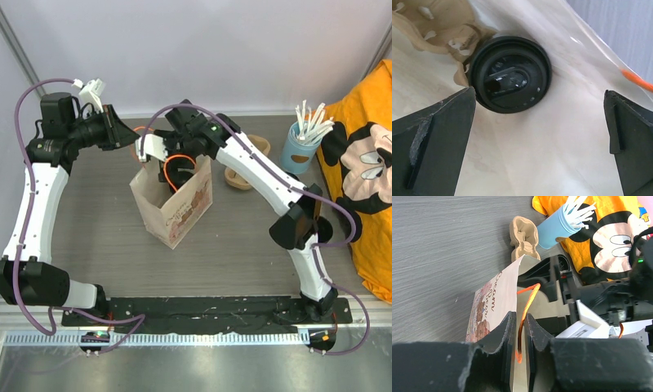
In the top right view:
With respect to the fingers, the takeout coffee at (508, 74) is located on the left.
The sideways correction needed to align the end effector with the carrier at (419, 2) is 0.151 m to the left.
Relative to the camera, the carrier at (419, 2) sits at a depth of 0.281 m.
